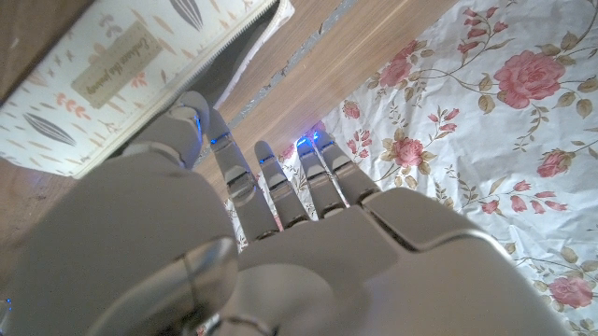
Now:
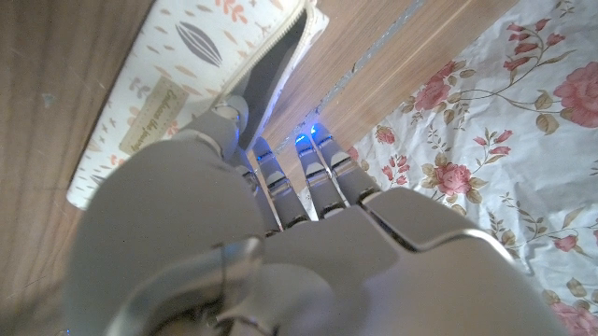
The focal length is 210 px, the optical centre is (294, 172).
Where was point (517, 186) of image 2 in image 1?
[459, 159]
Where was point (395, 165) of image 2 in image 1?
[359, 139]
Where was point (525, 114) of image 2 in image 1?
[470, 94]
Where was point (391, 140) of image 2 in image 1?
[357, 115]
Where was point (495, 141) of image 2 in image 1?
[445, 118]
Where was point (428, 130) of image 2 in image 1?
[390, 106]
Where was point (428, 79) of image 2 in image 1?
[393, 56]
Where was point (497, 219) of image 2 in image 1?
[441, 189]
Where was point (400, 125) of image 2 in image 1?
[365, 100]
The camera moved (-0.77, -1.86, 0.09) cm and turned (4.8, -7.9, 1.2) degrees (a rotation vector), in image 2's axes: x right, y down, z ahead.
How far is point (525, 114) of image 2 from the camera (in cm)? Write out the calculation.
In image 1: (470, 94)
Lens distortion: small, but non-square pixels can throw off triangulation
Depth ~ 32.5 cm
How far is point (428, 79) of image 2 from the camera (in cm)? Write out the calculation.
In image 1: (393, 56)
Lens distortion: small, but non-square pixels can throw off triangulation
Depth ~ 40.8 cm
